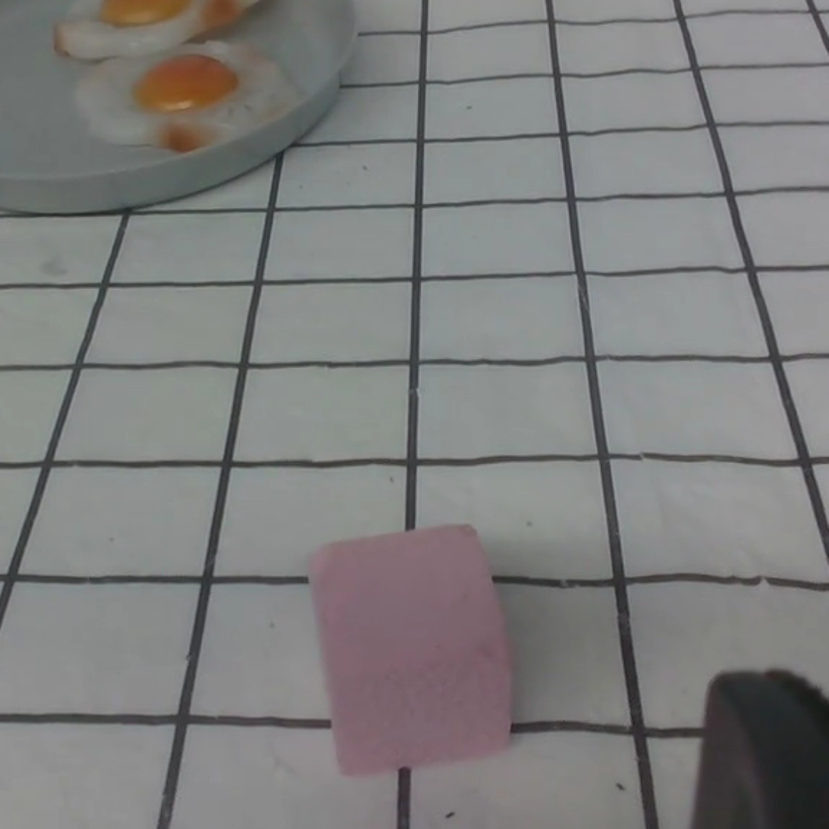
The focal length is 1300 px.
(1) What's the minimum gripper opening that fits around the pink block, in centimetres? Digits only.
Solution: 3.5
